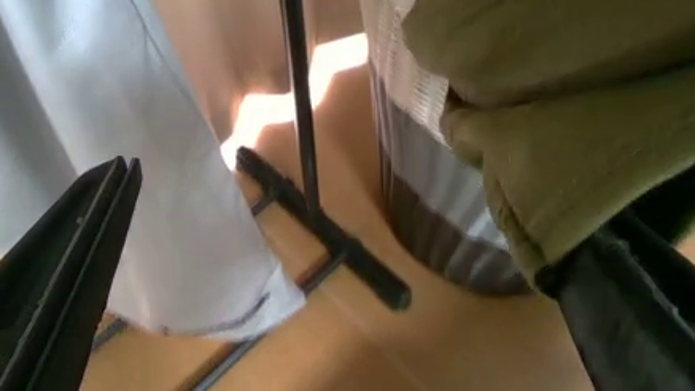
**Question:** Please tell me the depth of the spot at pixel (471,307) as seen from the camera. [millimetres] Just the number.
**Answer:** 819

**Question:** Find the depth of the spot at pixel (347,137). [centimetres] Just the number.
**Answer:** 94.5

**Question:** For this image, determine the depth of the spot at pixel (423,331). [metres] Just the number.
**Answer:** 0.795

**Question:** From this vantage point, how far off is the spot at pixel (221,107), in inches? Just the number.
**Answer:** 31.6

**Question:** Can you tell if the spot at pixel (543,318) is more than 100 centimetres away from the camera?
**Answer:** nope

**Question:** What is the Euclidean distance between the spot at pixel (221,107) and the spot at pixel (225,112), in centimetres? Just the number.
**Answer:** 0.9

